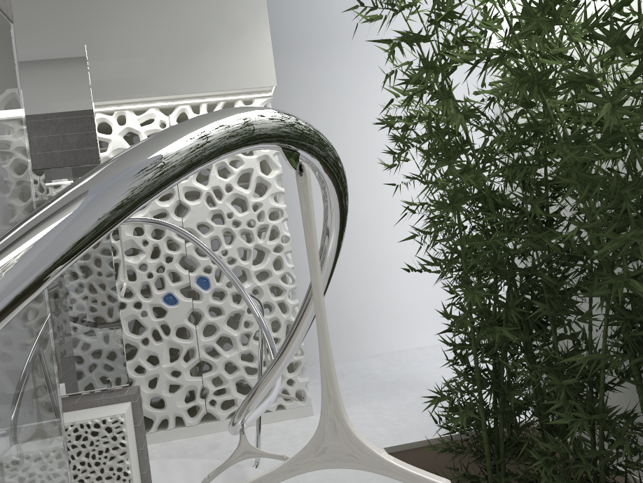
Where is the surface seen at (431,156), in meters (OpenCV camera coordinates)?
(0.58, -0.45, 3.26)

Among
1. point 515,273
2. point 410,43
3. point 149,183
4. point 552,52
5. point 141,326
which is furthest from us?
point 141,326

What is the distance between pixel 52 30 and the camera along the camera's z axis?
5.27 m

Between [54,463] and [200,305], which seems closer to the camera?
[54,463]

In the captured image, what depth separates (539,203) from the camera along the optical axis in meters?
3.18

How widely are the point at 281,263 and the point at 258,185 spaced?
36.5 inches

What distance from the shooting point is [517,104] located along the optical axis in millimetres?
2747

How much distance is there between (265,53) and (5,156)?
412 centimetres

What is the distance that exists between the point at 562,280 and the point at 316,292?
2788 millimetres

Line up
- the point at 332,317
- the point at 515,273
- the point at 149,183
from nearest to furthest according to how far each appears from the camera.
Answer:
the point at 149,183
the point at 515,273
the point at 332,317

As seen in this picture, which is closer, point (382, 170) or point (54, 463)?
point (54, 463)

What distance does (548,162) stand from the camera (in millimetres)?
3174

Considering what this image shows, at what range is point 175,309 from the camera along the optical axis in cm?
583

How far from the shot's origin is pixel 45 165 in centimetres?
352

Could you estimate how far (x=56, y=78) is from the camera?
3.53 m

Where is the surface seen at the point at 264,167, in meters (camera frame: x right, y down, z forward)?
(-0.61, -0.79, 6.59)

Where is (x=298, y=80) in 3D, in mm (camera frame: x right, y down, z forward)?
(-306, -2157, 8313)

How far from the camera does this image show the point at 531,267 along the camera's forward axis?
323 cm

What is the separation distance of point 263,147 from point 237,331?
5.25 metres

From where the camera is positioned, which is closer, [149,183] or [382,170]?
[149,183]

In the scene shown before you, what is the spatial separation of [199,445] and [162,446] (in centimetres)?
38

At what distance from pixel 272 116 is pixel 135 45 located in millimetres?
5033

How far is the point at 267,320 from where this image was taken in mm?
5970
